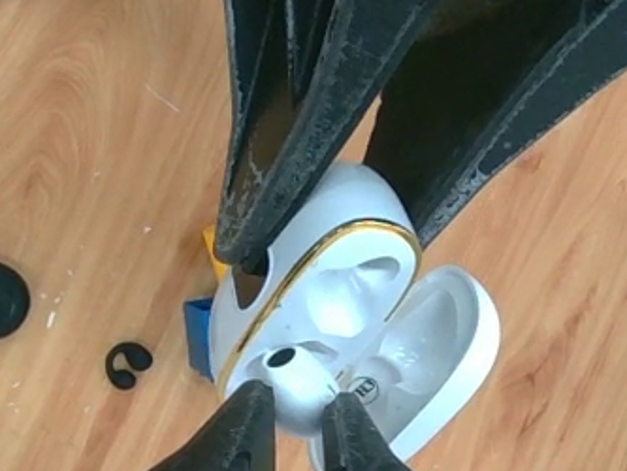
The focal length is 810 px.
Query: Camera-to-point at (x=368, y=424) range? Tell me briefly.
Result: Looks like 0.119 m.
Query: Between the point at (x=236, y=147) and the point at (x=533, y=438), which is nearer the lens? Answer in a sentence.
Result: The point at (x=236, y=147) is nearer the lens.
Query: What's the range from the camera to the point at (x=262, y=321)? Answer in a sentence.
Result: The point at (x=262, y=321) sits about 0.146 m away.
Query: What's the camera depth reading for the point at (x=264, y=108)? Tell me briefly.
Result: About 0.154 m from the camera.
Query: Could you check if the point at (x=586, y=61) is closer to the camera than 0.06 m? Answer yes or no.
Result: no
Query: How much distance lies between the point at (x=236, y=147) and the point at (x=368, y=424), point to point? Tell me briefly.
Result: Around 0.062 m.
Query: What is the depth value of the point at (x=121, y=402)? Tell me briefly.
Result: Estimated at 0.450 m.
